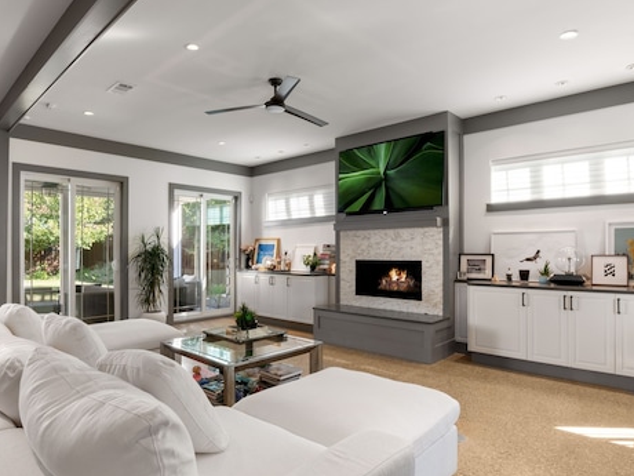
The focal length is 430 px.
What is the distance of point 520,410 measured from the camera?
3320 millimetres

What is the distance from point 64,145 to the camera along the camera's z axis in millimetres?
5364

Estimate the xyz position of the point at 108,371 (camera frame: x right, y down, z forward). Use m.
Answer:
(-0.72, 0.46, 1.43)

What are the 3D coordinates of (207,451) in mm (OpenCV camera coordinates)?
(-384, 742, 1478)

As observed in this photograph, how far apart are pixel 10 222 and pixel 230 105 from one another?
10.1 feet

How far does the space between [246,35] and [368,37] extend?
890 mm

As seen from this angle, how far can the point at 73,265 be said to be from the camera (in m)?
5.49

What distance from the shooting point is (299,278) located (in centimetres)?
629

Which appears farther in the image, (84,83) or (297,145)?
(297,145)

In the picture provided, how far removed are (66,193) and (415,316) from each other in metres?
4.68

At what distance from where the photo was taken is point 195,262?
7.00 metres

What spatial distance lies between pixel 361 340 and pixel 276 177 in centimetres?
343

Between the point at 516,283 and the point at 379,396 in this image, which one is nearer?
the point at 379,396

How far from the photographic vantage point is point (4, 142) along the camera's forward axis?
4727 mm

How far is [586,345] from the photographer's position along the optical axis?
3984 mm

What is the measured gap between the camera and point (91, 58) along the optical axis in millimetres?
3351

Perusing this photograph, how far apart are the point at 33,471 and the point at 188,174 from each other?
607 cm

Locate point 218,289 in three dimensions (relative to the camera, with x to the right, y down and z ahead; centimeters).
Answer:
(-170, 87, 728)

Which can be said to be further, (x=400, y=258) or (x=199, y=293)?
(x=199, y=293)

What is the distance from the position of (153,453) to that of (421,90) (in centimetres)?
404

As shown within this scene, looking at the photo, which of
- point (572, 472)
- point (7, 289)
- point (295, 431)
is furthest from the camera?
point (7, 289)

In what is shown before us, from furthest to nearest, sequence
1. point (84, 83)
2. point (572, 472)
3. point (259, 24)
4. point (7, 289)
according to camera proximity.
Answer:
point (7, 289)
point (84, 83)
point (259, 24)
point (572, 472)

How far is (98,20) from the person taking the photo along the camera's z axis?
2453 millimetres
